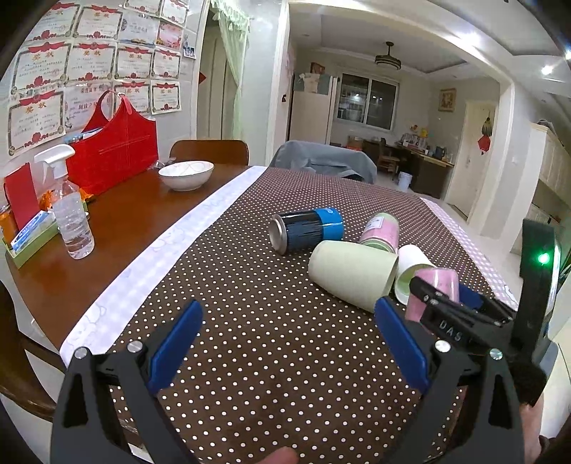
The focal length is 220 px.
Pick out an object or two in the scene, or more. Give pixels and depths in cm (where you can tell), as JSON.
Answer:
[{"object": "red bag", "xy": [114, 150], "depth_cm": 55.0}, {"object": "green tray", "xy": [29, 239]}, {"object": "spray bottle", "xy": [71, 221]}, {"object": "white bowl", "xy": [186, 174]}]

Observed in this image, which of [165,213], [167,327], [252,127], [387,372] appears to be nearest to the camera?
[167,327]

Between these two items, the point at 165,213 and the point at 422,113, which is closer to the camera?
the point at 165,213

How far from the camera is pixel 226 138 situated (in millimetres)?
2207

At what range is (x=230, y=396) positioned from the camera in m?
0.160

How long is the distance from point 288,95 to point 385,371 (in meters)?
3.665

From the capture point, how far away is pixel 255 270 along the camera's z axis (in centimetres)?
32.0

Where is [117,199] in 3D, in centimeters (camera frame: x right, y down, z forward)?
(-50.2, -11.7, 49.7)

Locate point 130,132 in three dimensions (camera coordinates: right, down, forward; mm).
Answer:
(-594, -400, 596)

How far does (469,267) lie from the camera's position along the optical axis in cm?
36.7

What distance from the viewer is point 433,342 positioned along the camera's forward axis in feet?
0.215

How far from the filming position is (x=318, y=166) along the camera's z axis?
1.002m

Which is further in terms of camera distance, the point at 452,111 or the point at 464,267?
the point at 452,111

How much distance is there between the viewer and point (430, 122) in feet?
12.338

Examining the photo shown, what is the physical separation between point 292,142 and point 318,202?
1.920 ft

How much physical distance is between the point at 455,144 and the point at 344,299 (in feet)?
14.654

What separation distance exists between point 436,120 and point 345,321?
5324 mm

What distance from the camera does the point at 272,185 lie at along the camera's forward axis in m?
0.653
